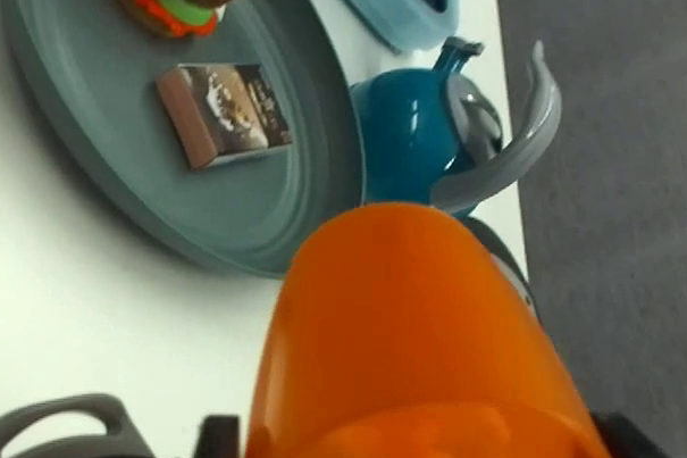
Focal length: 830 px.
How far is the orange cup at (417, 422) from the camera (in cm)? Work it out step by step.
Real size: about 6.3 cm
Endpoints: (251, 410), (600, 436)
Size in pixels = sqrt((600 - 251)^2 + (436 - 410)^2) = 350 px
Depth = focal length * real size / size in pixels = 830 * 6.3 / 350 = 14.9 cm
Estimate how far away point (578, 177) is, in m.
1.249
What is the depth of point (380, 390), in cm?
14.5
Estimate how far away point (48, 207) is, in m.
0.349
